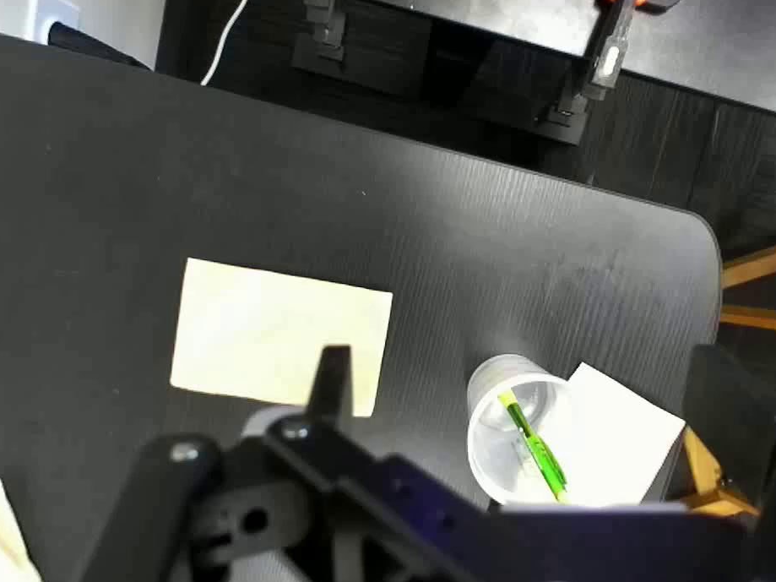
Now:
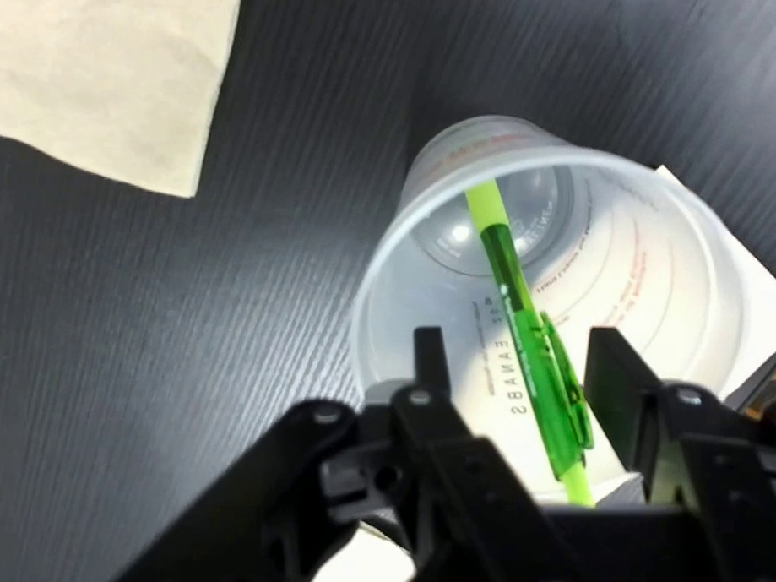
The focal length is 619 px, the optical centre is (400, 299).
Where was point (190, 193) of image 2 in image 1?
[370, 414]
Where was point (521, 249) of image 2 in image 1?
[529, 412]
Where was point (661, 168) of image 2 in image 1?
[582, 364]
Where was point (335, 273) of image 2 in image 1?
[441, 441]
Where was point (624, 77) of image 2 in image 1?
[554, 329]
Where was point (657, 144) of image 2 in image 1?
[577, 353]
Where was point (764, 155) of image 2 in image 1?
[628, 348]
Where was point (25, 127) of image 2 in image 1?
[295, 398]
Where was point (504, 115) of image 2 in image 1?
[507, 354]
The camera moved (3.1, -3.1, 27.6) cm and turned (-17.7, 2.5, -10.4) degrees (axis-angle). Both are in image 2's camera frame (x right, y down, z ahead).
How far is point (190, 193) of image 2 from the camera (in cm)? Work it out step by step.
Match in image 1: (370, 414)
Lens distortion: small
Without the rotation = (370, 414) rotated by (17.7, -2.5, 10.4) degrees = (340, 212)
Disparity in x = 340 - 190 = 150 px
Pixels from centre = 340 - 400 = -60 px
Depth = (focal length * move right - pixels from centre * move ahead) / disparity = (619 * 3.1 - (-60) * 27.6) / 150 = (1918.9 - (-1656)) / 150 = 3574.9 / 150 = 23.8 cm
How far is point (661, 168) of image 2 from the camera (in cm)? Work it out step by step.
Match in image 1: (582, 364)
Lens distortion: small
Without the rotation = (582, 364) rotated by (17.7, -2.5, 10.4) degrees = (557, 202)
Disparity in x = 557 - 661 = -104 px
Pixels from centre = 557 - 400 = 157 px
Depth = (focal length * move right - pixels from centre * move ahead) / disparity = (619 * 3.1 - 157 * 27.6) / (-104) = (1918.9 - 4333.2) / (-104) = -2414.3 / (-104) = 23.2 cm
